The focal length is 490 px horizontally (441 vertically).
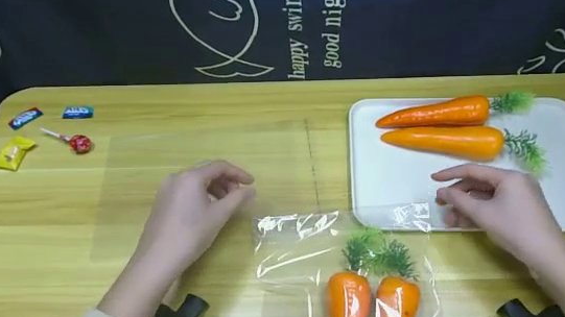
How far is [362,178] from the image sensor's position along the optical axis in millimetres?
607

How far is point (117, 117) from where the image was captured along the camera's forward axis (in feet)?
2.315

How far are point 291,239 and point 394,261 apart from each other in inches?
4.52

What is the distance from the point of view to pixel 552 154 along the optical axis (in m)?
0.601

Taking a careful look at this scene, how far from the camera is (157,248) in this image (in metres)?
0.439

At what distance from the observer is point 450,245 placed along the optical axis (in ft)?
1.816

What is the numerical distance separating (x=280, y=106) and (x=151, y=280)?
1.153 feet

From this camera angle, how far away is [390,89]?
706 millimetres

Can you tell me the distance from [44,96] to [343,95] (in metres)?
0.441

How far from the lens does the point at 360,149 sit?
63.4 centimetres

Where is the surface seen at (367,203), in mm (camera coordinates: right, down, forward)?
(100, 59, 578)

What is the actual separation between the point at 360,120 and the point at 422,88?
11.8 centimetres

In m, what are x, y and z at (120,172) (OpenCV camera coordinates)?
(-0.212, 0.020, 0.651)

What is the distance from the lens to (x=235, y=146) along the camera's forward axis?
2.172 feet

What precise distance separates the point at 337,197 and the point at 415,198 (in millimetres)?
93

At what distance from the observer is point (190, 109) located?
0.707 m

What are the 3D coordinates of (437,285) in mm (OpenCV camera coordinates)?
(163, 149, 519)

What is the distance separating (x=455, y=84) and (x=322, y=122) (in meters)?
0.204
